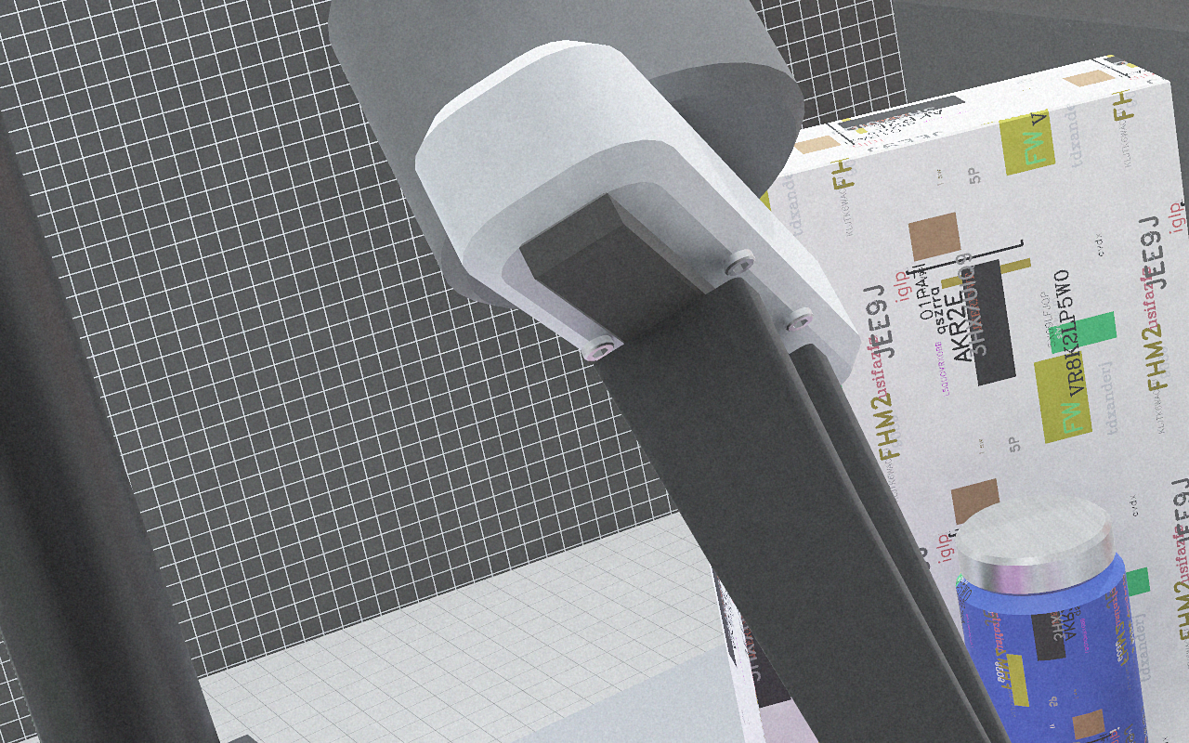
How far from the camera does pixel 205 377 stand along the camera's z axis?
3019 mm

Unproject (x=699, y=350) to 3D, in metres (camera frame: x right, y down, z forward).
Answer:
(0.015, -0.003, 0.333)

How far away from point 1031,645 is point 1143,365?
0.441 ft

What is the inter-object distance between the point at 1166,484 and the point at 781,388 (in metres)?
0.615

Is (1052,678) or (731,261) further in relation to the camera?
(1052,678)

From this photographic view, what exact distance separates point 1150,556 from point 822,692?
2.045 feet

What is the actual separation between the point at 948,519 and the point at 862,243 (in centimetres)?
11.8

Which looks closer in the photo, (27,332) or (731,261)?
(731,261)

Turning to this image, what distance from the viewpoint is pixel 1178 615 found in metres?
0.928

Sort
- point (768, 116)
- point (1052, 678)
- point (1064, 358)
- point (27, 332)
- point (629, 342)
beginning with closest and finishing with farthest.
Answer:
point (629, 342)
point (768, 116)
point (27, 332)
point (1052, 678)
point (1064, 358)

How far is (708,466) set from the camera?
330 millimetres

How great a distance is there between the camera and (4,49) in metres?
2.824

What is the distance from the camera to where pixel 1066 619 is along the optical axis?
0.816 m

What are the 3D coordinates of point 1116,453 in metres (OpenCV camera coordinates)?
(0.202, 0.032, 0.902)

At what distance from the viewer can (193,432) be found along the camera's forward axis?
3032mm

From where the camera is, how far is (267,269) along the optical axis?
3014 mm

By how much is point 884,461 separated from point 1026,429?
57 millimetres

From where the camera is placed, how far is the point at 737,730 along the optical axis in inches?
41.56

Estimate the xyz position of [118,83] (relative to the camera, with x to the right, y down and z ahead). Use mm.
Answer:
(-590, -357, 2884)

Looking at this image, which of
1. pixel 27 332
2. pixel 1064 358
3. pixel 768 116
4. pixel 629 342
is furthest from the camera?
pixel 1064 358

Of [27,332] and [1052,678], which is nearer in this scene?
[27,332]

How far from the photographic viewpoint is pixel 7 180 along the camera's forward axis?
0.715m

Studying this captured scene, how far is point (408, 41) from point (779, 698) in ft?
1.925
